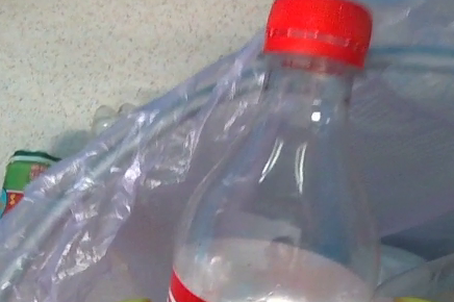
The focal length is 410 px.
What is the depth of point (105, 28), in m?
0.552
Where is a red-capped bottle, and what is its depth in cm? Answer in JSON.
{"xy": [275, 278], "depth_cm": 10.6}
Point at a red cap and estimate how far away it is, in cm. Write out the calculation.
Location: (309, 23)
Edges: (269, 18), (369, 35)
Apparent span = sqrt((369 - 269)**2 + (35 - 18)**2) = 101 px
Real span ~ 2.9 cm
Depth = focal length * real span / apparent span = 410 * 2.9 / 101 = 11.8 cm
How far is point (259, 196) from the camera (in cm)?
11.6
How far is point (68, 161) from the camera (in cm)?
13.8
